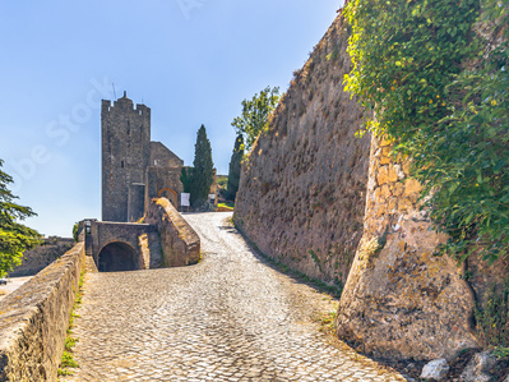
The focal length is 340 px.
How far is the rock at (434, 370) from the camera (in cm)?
379.9
